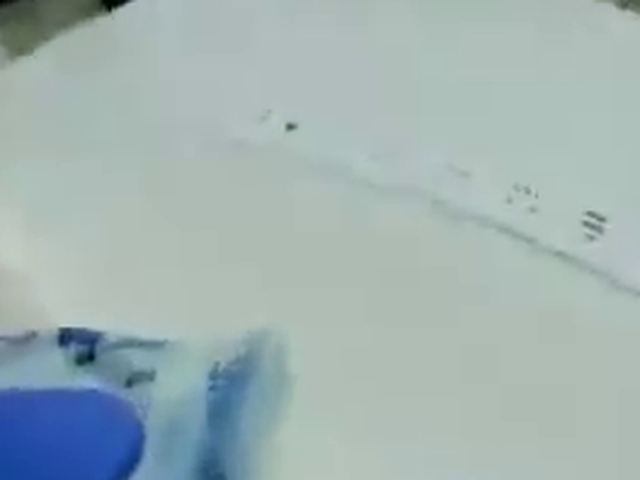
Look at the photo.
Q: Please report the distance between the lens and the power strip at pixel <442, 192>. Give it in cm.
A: The power strip at pixel <442, 192> sits about 27.8 cm away.
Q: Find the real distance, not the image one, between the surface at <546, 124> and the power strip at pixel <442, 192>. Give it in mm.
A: Close to 126 mm.
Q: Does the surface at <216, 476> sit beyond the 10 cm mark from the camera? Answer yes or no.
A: Yes
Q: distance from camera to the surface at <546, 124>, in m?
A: 0.336 m.
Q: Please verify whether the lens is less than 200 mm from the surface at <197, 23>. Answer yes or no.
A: No
